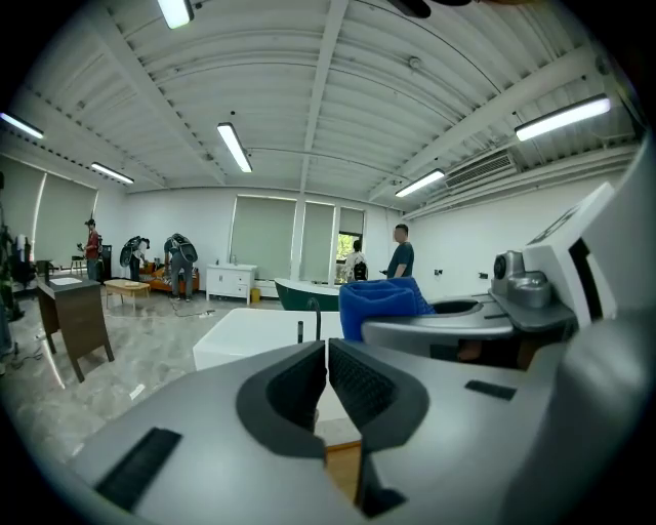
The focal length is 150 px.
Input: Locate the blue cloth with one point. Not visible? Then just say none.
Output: x=385, y=305
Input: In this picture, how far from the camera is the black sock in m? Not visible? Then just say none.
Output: none
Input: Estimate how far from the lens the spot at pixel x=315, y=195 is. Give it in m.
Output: 3.82
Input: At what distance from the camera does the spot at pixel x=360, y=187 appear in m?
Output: 3.51
